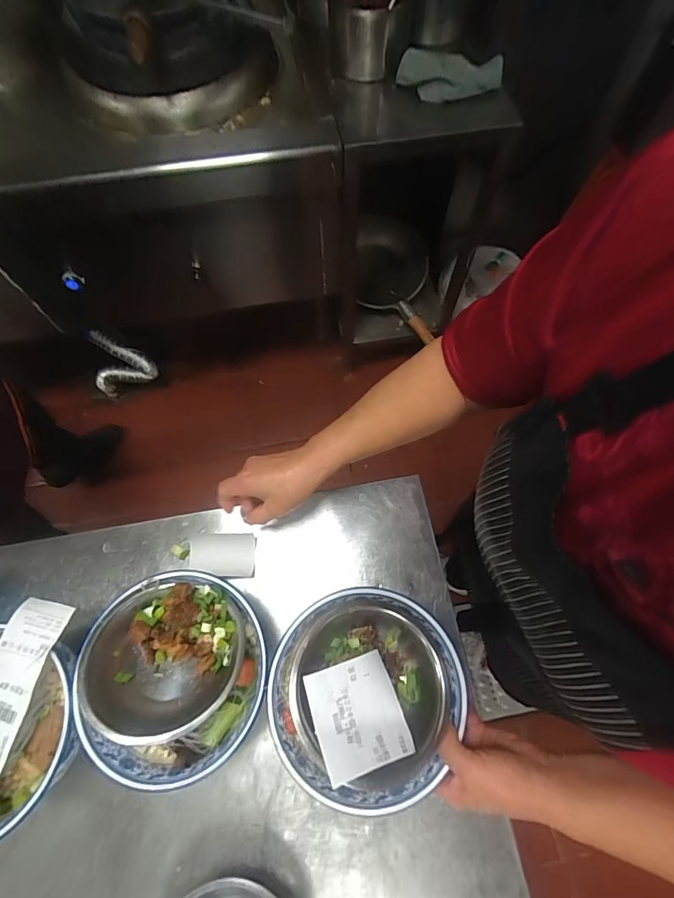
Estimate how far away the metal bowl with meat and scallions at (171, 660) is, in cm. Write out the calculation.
Endpoints: (163, 575), (162, 744)
Physical size ≈ 15.2 cm
Apparent size = √((163 − 162)² + (744 − 575)²) = 169 px
Focal length ≈ 420 px
Distance = focal length × physical size ÷ apparent size = 420 × 15.2 ÷ 169 = 37.8 cm
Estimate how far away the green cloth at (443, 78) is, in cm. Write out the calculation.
Endpoints: (396, 72), (502, 82)
Physical size ≈ 22.2 cm
Apparent size = √((502 − 396)² + (82 − 72)²) = 106 px
Distance = focal length × physical size ÷ apparent size = 420 × 22.2 ÷ 106 = 88.0 cm
